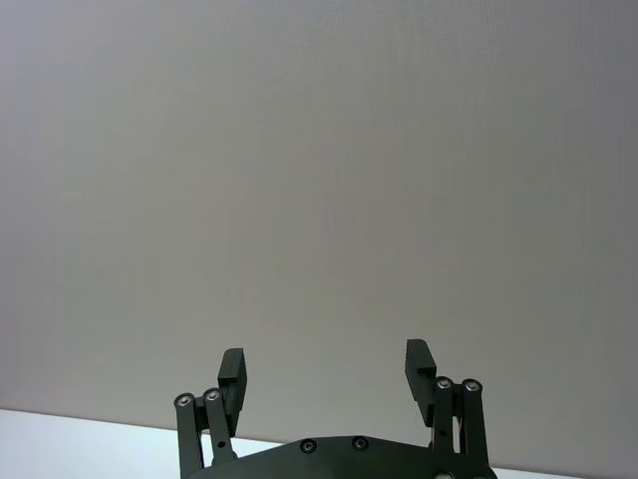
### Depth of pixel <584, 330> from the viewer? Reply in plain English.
Seen from the camera, pixel <584, 330> lies at a depth of 27.4 cm.

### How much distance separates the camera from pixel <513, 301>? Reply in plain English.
Pixel <513, 301> sits 28.5 cm from the camera.

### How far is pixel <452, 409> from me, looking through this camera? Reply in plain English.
Pixel <452, 409> appears at a camera distance of 12.8 cm.

